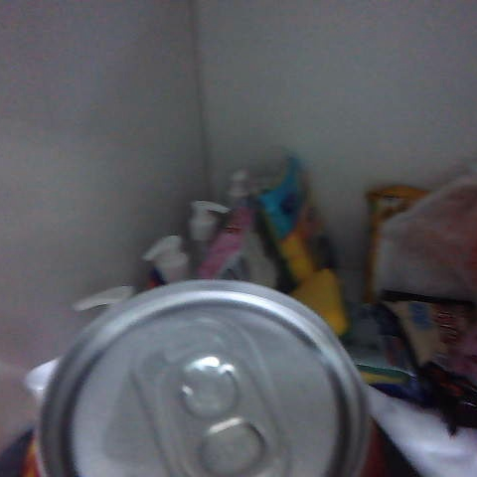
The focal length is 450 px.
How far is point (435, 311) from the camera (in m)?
0.474
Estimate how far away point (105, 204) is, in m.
0.410
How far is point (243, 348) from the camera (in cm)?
8.8
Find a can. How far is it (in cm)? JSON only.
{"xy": [202, 378], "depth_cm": 8.4}
